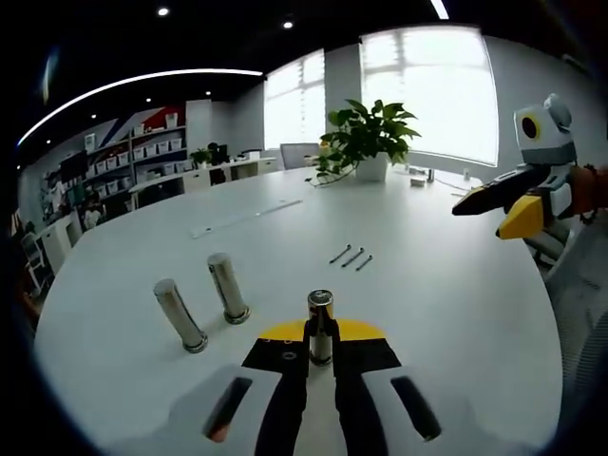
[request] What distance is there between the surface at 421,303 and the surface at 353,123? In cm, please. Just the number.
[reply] 78.9
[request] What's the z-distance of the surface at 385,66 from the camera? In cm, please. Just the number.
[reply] 186.8
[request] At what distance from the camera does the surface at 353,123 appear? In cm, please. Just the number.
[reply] 75.5
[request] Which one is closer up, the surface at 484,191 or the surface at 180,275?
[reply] surface at 484,191
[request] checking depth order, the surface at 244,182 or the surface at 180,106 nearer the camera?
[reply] surface at 244,182
